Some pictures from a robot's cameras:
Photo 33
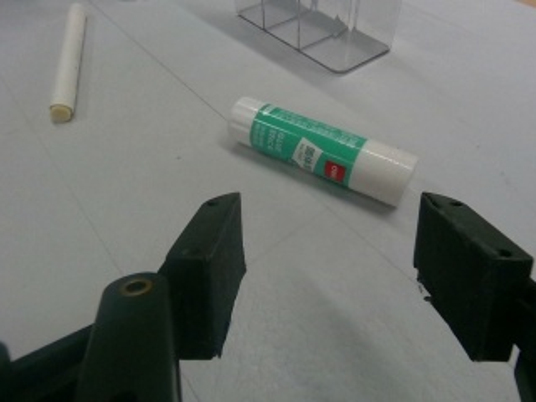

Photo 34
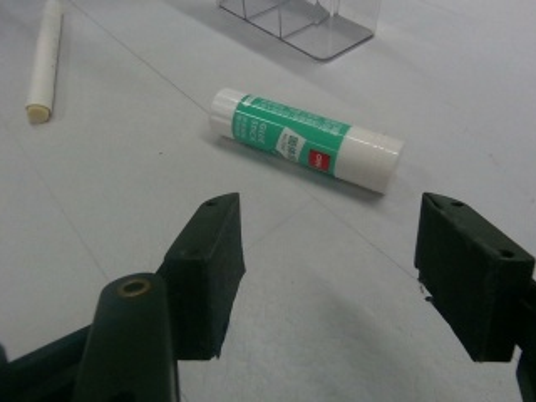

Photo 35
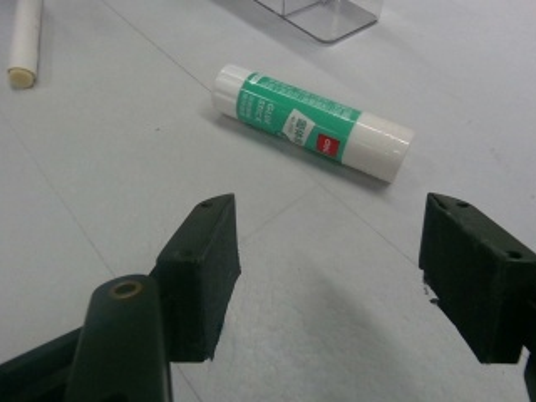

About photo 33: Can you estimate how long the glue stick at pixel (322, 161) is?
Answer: around 9.5 centimeters
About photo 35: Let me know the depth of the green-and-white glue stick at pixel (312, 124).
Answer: Roughly 16.4 centimeters from the viewpoint.
